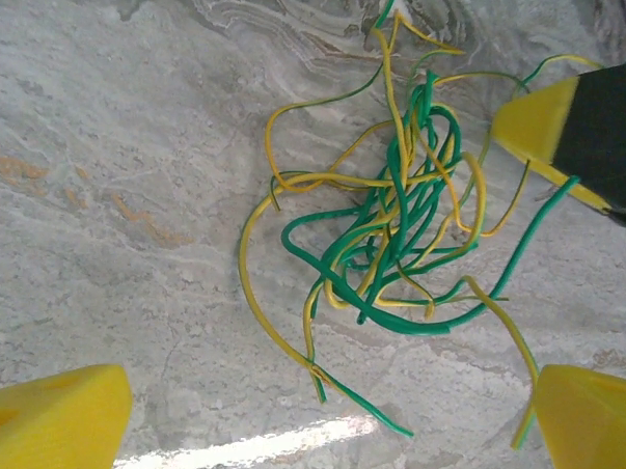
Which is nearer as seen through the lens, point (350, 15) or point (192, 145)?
point (192, 145)

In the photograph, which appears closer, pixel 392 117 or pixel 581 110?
pixel 581 110

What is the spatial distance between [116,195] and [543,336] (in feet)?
0.806

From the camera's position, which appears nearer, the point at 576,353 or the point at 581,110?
the point at 581,110

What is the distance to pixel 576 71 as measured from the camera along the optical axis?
0.281 m

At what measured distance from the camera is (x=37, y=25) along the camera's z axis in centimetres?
14.5

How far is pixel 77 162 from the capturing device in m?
0.147

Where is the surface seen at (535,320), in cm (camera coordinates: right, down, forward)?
(13.5, 5.2, 24.2)

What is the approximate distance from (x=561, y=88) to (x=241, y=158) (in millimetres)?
134

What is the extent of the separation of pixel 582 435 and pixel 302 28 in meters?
0.185

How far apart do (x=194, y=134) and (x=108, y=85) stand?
3.5cm

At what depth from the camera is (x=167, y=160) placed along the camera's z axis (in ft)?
0.525

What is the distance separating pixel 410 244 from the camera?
7.71 inches

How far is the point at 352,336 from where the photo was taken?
0.188m

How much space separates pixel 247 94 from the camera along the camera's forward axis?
176 mm

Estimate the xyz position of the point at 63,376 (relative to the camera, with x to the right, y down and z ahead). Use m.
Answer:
(-0.052, 0.029, 0.085)

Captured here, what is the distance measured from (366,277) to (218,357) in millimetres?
71

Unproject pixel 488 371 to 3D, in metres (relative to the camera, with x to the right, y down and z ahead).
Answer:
(0.098, 0.077, 0.222)

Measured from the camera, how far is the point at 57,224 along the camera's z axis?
0.143 m

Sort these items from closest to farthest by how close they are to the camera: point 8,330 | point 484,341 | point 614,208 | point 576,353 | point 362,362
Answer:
1. point 8,330
2. point 614,208
3. point 362,362
4. point 484,341
5. point 576,353

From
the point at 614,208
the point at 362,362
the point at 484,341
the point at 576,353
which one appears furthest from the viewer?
the point at 576,353

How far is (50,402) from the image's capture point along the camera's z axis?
0.242 ft

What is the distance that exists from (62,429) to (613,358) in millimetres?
326
